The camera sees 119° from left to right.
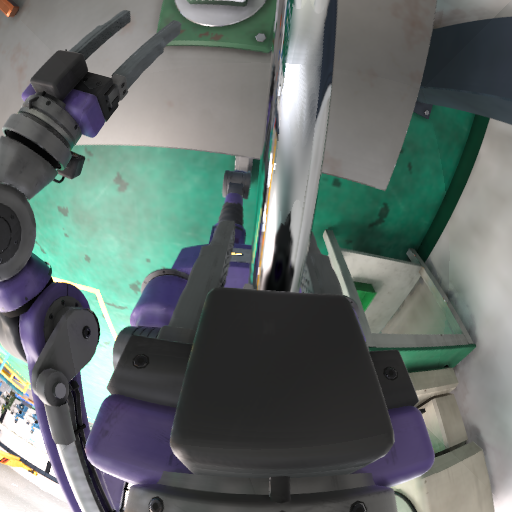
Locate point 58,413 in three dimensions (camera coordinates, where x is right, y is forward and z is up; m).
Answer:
(-0.125, 0.097, -0.100)

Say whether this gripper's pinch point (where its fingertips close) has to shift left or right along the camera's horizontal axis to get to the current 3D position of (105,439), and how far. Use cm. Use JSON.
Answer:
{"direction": "left", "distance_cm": 3.7}

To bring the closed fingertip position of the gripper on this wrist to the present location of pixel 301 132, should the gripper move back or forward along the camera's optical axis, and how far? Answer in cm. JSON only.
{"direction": "back", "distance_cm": 11.9}

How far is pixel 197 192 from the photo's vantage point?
1290mm

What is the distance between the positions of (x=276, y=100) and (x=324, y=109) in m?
0.011

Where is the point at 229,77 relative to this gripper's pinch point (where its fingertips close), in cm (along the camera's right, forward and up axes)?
(-4.7, 14.2, 26.1)

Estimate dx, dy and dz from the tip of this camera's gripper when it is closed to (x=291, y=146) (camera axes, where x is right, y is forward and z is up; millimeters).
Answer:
(2, -118, 9)

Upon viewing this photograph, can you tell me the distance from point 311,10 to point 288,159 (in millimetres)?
38

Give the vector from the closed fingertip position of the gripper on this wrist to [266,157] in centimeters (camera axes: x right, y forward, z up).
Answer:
(-0.3, -11.3, 0.8)

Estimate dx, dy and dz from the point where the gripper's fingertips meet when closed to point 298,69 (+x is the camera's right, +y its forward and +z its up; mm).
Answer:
(3, -125, 26)

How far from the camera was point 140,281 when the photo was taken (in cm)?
171.1

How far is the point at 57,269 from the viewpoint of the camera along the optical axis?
5.563 feet

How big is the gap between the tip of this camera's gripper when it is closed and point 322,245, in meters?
1.361

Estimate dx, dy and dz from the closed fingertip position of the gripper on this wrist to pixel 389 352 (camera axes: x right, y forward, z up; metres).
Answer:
(0.034, -0.106, -0.044)

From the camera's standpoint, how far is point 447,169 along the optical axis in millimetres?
1100

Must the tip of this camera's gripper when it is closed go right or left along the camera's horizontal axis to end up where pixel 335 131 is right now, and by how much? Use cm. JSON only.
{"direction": "right", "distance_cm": 12.5}

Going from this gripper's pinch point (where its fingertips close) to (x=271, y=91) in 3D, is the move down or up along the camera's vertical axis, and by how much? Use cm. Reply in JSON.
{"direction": "up", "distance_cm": 2.3}

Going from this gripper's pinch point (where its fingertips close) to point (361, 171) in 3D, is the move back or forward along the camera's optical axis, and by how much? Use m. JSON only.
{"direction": "forward", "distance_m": 0.225}

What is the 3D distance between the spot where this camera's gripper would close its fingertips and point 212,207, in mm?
1228
